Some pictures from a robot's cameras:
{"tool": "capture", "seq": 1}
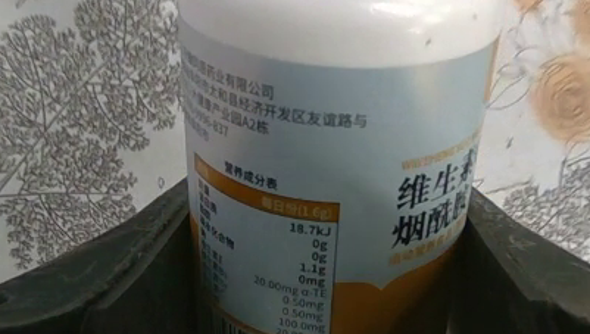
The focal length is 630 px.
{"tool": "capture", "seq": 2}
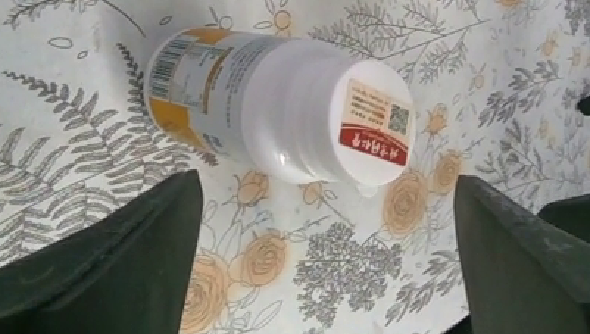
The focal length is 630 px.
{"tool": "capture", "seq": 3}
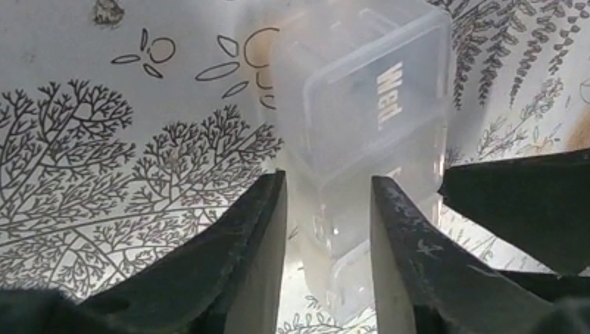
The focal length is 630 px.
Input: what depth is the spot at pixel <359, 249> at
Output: 0.167 meters.
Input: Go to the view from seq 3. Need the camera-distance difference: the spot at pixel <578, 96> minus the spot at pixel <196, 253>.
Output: 0.149 meters.
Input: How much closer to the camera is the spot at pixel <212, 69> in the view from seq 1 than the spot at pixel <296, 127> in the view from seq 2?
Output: 0.107 meters.
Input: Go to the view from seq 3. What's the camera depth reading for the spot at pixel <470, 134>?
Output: 0.211 meters.
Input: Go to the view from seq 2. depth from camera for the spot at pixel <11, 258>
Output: 0.245 meters.
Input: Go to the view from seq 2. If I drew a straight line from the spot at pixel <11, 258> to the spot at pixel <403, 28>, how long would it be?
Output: 0.229 meters.
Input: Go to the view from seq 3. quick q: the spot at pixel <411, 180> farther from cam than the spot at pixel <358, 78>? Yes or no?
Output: Yes.
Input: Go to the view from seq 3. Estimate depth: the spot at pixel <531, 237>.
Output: 0.197 meters.
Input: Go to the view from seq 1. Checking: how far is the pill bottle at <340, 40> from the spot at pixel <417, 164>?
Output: 0.022 meters.
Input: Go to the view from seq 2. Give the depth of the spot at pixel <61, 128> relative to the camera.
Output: 0.245 meters.
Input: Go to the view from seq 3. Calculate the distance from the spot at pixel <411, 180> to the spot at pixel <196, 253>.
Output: 0.077 meters.
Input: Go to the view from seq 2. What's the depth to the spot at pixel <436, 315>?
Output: 0.433 meters.
